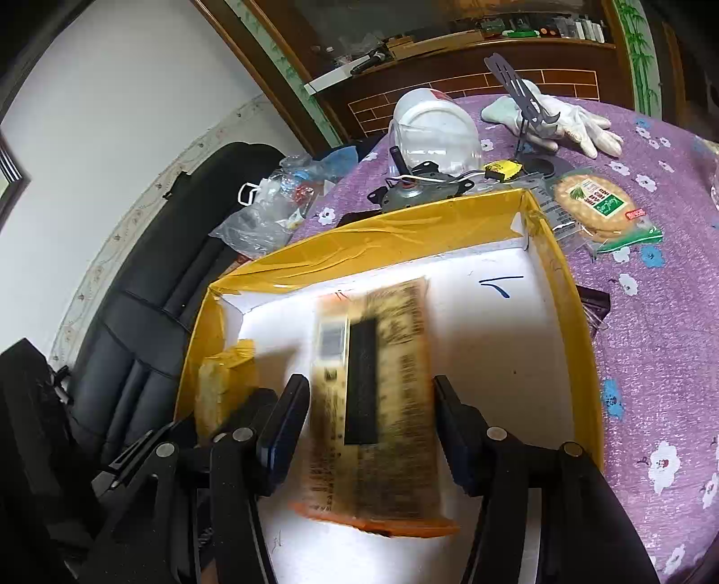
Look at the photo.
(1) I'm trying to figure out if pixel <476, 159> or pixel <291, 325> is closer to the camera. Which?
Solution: pixel <291, 325>
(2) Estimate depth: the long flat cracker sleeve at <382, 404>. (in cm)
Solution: around 11.4 cm
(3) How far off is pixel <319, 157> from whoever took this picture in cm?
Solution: around 106.2 cm
